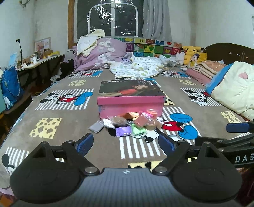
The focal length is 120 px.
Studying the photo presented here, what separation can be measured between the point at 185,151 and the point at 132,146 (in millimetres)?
324

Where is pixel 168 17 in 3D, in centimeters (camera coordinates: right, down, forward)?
(71.2, -149.3, 151.9)

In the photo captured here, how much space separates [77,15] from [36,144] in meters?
2.083

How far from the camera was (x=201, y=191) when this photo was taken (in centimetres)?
3.6

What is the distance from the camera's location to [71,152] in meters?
0.076

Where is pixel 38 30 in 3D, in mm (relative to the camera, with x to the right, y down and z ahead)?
(-1654, -1410, 1422)

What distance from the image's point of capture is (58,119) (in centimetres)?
49.2

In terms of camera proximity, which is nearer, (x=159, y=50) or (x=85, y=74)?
(x=85, y=74)

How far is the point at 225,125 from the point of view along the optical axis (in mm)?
457

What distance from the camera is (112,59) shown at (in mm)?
1377

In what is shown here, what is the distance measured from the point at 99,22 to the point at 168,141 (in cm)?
206.4

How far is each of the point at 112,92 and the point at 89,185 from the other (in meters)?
0.463

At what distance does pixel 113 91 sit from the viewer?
512 millimetres

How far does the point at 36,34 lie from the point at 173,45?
2.577 m

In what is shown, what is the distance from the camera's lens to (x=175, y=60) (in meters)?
1.795

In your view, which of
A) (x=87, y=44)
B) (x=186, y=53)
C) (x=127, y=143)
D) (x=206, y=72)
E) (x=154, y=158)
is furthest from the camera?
(x=186, y=53)

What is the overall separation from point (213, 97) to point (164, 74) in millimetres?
612

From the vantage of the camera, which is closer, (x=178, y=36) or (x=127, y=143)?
(x=127, y=143)

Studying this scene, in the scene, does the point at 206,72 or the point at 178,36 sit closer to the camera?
the point at 206,72

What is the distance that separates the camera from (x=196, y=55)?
1456 mm

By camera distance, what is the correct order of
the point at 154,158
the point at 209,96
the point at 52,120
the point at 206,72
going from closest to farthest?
the point at 154,158, the point at 52,120, the point at 209,96, the point at 206,72

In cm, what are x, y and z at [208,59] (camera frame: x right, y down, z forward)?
(117.1, -65.7, 130.4)

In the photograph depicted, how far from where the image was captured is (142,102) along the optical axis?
484 millimetres
